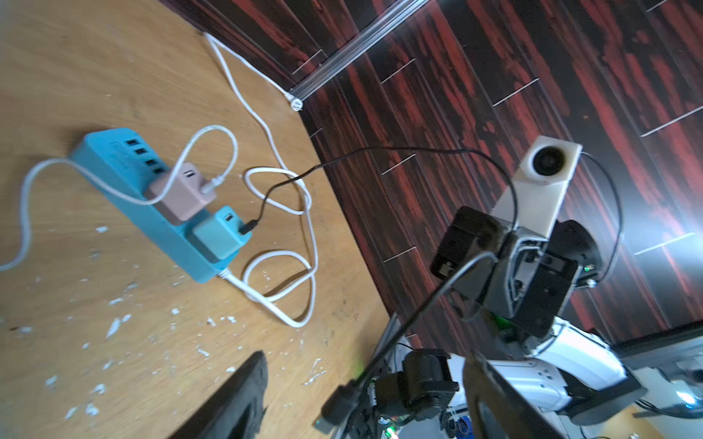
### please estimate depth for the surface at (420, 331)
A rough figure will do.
Roughly 76 cm.

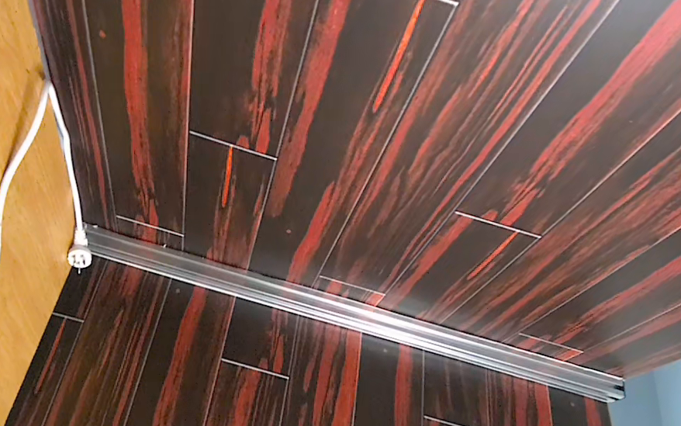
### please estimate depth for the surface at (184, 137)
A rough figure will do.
Roughly 63 cm.

